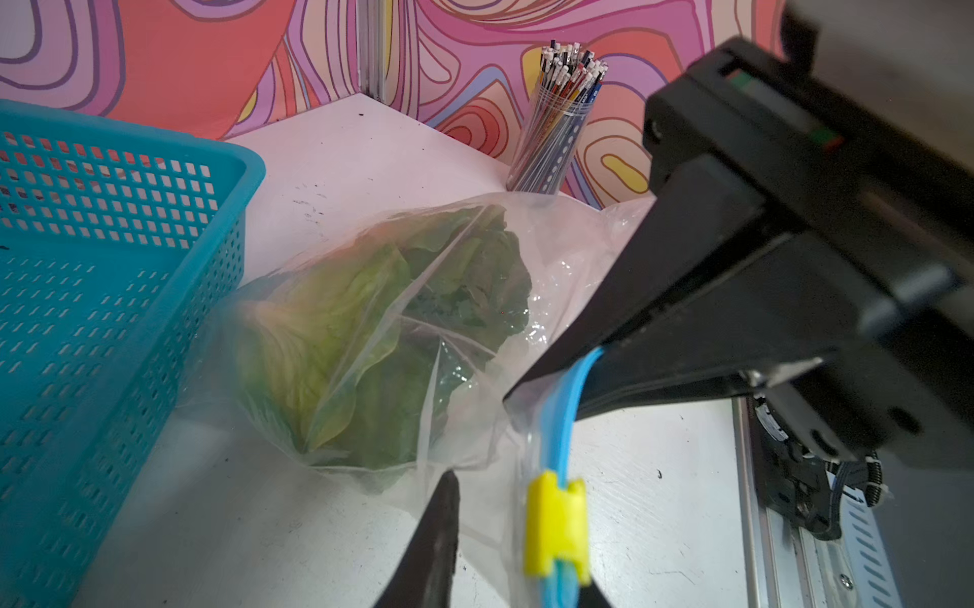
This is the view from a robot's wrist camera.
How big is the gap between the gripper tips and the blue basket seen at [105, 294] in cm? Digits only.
38.1
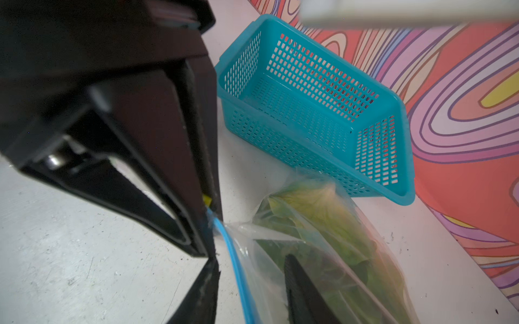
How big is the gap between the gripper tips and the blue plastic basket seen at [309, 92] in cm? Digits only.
44.0
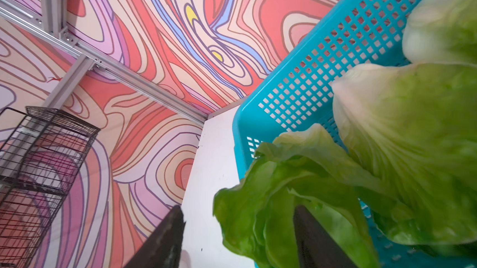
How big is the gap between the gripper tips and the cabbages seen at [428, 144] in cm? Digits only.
12.6
